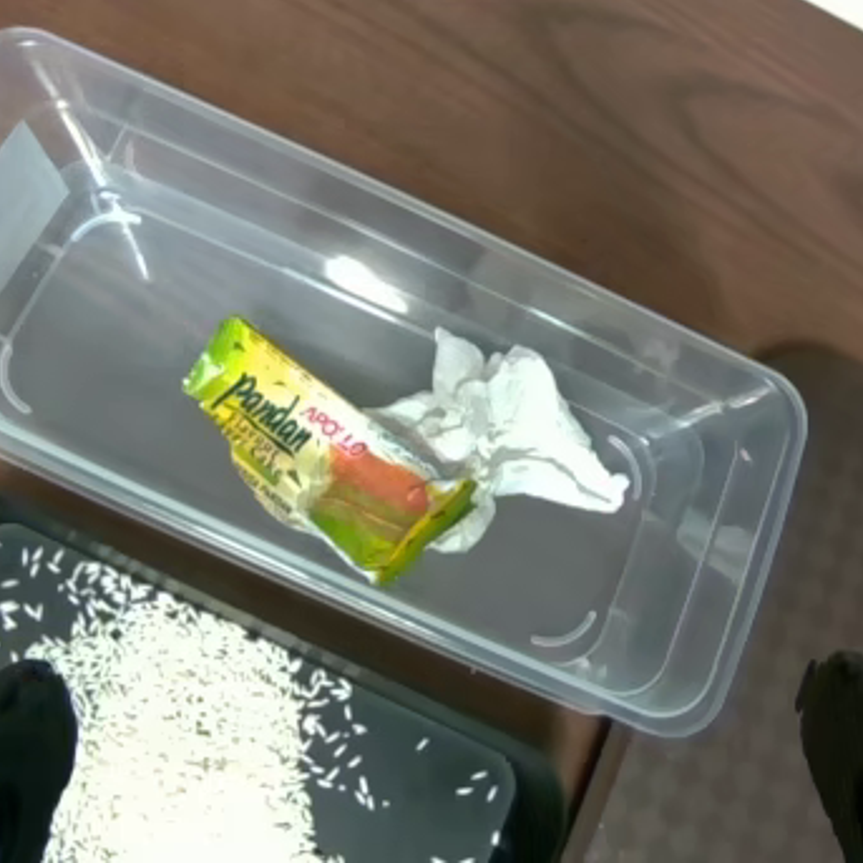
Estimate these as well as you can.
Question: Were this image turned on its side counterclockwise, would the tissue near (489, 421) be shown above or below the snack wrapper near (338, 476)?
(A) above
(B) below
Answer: (A)

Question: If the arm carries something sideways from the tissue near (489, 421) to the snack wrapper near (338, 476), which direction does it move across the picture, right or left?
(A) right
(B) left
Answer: (B)

